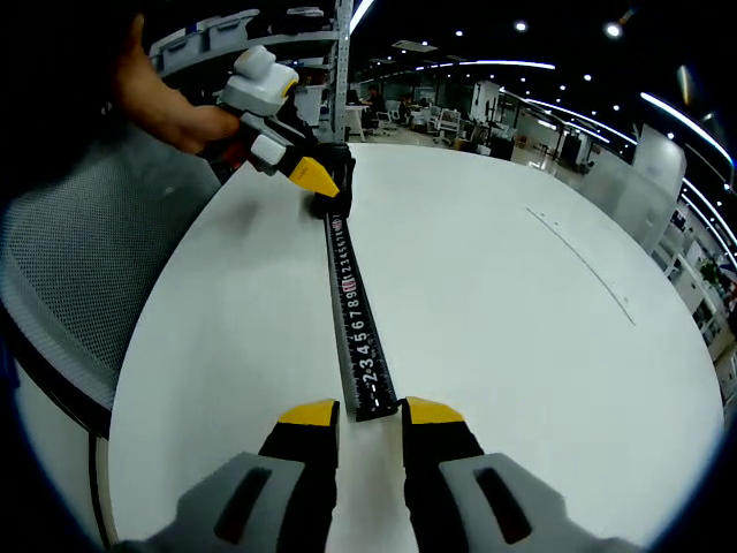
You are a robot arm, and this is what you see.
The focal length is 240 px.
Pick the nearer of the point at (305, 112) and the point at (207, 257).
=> point at (207, 257)
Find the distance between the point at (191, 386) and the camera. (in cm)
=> 12.6
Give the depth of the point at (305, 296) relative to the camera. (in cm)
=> 19.6
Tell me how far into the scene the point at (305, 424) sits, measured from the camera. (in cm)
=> 8.1
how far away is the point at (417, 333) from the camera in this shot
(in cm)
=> 17.8
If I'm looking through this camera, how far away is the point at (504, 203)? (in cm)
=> 39.3
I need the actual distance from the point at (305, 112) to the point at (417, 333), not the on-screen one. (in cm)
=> 138.9
